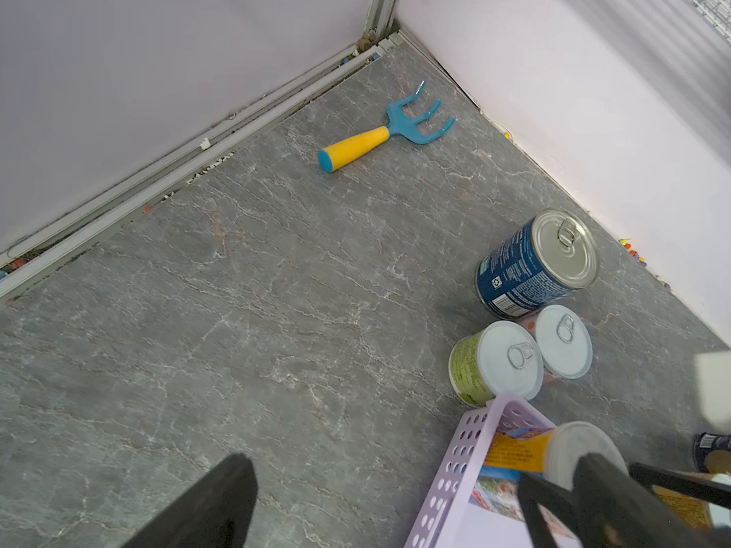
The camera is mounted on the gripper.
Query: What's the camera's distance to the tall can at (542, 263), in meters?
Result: 0.323 meters
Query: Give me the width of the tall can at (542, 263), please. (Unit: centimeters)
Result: 7.8 centimeters
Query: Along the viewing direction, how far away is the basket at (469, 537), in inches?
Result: 12.4 inches
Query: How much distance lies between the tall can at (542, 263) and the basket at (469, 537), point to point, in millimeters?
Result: 251 millimeters
